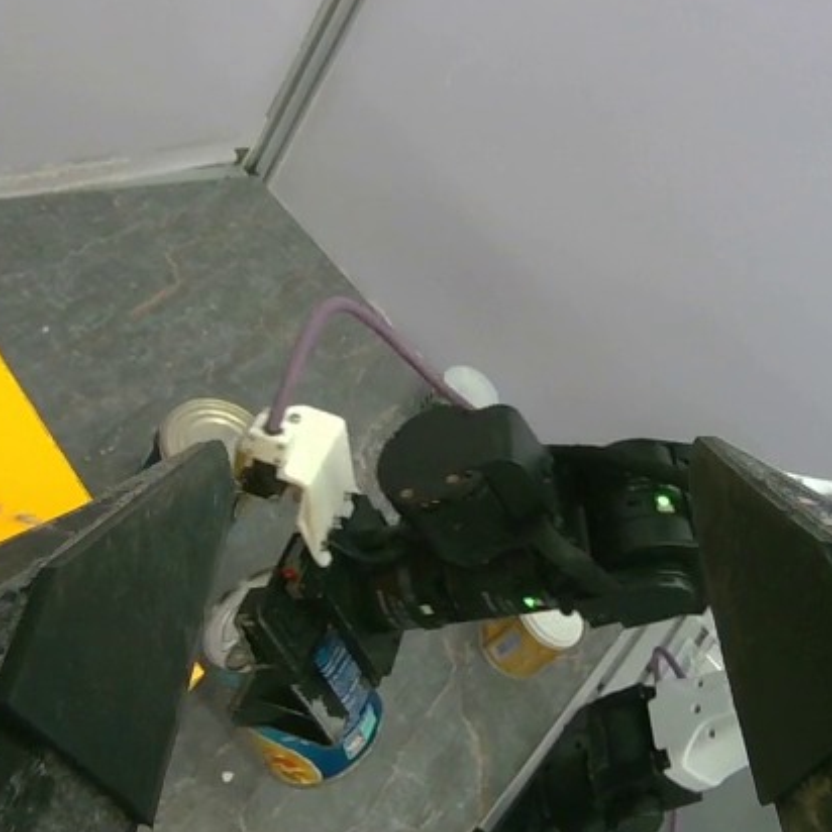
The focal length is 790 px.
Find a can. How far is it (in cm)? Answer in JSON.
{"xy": [526, 643], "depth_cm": 67.6}
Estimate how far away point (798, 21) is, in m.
0.684
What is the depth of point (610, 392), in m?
0.877
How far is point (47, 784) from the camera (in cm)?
8.6
